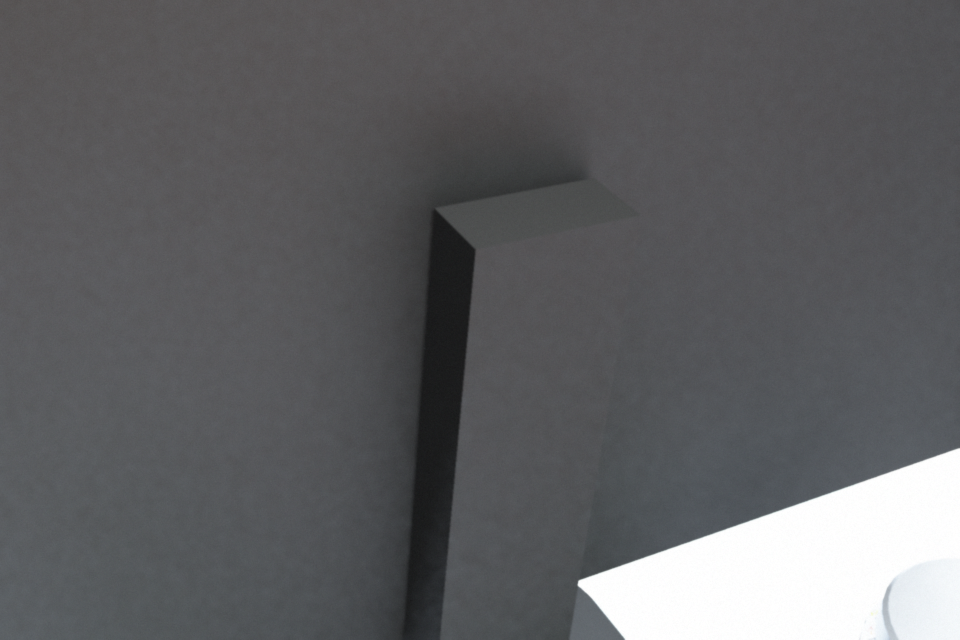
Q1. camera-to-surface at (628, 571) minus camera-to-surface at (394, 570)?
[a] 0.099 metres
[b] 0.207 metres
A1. [b]

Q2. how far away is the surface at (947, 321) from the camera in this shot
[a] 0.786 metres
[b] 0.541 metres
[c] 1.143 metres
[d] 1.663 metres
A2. [b]

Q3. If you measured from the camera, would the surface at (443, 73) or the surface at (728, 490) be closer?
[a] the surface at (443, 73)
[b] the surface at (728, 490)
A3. [a]

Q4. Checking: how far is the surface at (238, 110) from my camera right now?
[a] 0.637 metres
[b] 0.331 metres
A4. [b]

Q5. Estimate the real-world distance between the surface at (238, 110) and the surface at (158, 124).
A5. 0.021 metres

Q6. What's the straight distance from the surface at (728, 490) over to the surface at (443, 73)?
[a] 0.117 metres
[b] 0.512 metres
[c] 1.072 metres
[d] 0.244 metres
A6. [d]

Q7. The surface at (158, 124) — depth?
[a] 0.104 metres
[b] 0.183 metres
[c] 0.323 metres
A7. [c]

